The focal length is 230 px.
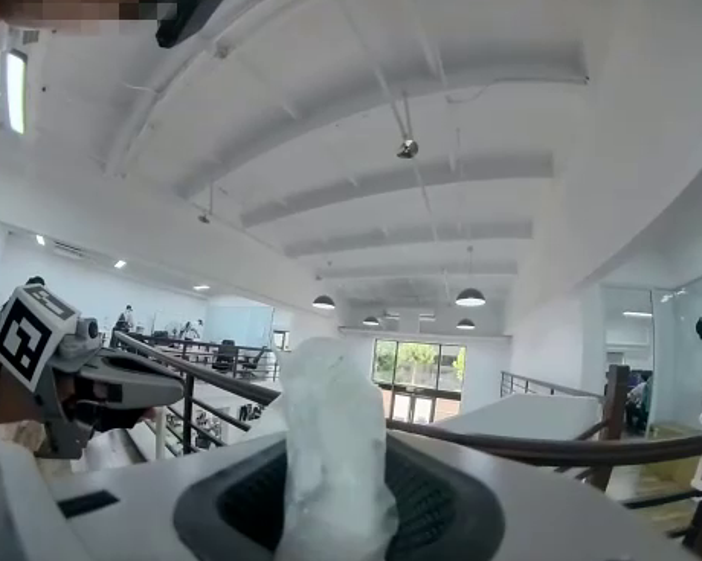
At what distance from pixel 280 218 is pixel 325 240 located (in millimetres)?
1281

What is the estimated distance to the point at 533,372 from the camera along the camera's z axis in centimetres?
338.5

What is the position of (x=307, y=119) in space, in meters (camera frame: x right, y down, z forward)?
(-0.452, -1.730, 2.225)

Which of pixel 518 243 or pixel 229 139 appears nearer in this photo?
pixel 229 139

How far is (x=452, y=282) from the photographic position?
564.3cm

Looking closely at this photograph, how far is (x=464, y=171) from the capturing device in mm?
2791

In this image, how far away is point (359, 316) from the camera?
277.13 inches

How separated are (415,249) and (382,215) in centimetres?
119.6

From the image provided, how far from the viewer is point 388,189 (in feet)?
10.643

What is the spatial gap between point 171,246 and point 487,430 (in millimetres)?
5214

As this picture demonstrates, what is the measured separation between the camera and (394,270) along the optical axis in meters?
5.613

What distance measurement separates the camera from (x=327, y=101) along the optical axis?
2.081 m

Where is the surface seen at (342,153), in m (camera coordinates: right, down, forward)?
(-0.104, -1.653, 2.834)

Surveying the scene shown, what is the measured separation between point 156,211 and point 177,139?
166.2 cm

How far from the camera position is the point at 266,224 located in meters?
4.639

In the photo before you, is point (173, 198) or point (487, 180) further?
point (173, 198)

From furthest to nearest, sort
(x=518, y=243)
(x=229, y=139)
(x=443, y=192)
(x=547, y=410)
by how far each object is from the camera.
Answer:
(x=518, y=243), (x=443, y=192), (x=229, y=139), (x=547, y=410)

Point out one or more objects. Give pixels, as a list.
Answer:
- tissue (334, 482)
